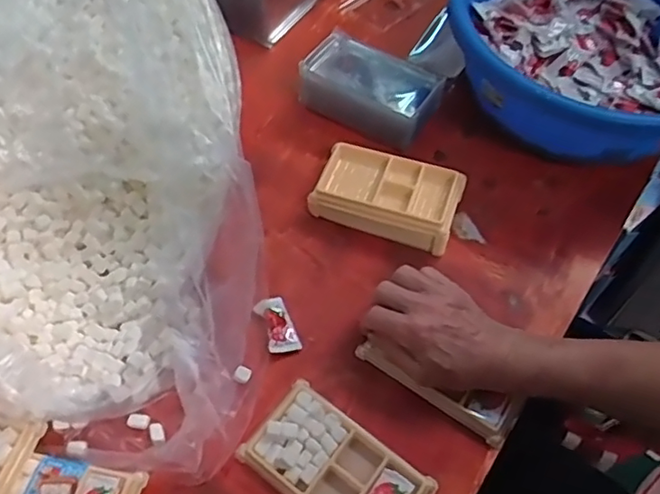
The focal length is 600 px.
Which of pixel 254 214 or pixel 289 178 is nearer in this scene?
pixel 254 214

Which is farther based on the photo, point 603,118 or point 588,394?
point 603,118

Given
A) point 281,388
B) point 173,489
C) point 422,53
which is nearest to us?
point 173,489

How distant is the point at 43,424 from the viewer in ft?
1.541

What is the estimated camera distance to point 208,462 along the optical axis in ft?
1.552

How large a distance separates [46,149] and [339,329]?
12.38 inches

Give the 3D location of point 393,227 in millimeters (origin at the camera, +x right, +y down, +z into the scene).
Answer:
(62, -19, 589)

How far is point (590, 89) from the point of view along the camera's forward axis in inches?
27.40

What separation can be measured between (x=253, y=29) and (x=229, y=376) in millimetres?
455

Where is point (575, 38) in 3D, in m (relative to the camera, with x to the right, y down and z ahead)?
(0.292, -0.249, 0.720)

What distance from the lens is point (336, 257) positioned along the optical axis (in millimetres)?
592

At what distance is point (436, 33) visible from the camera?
2.092 ft

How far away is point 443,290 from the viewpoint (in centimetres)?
50.9

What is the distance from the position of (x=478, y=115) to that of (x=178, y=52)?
33.6 cm

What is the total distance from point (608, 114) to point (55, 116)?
497mm

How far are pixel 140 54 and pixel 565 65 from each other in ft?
1.567

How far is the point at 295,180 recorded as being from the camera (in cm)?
64.6

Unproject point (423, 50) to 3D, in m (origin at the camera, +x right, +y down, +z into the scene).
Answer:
(0.106, -0.223, 0.683)

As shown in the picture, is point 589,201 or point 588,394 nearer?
point 588,394

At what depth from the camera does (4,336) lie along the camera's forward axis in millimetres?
472

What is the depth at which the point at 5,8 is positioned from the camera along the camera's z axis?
0.538 m

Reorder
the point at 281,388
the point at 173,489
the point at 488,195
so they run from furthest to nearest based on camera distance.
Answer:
the point at 488,195, the point at 281,388, the point at 173,489

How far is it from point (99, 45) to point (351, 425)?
41.3 centimetres
